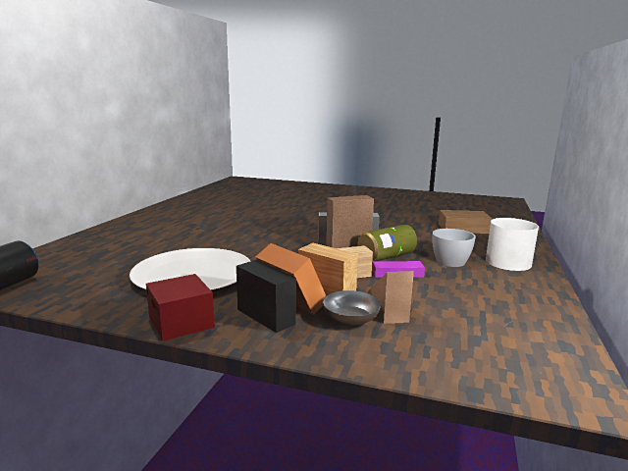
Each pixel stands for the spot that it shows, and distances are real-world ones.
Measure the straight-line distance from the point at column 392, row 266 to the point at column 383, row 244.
Approximately 65 mm.
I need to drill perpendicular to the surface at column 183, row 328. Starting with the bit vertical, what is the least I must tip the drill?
Approximately 90 degrees.
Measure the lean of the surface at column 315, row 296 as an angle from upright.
Approximately 0 degrees.
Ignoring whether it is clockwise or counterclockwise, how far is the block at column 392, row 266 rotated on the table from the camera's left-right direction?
Approximately 3 degrees.
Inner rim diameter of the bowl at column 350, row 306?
Approximately 90 mm.
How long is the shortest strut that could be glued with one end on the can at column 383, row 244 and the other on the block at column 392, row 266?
Approximately 23 mm.
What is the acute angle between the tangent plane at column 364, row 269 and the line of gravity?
Approximately 0 degrees.
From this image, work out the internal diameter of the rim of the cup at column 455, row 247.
Approximately 83 mm.
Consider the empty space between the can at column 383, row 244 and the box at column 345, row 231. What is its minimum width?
Approximately 7 mm.
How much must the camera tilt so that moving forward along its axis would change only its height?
Approximately 72 degrees.
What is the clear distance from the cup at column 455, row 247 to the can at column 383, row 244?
Approximately 33 mm.
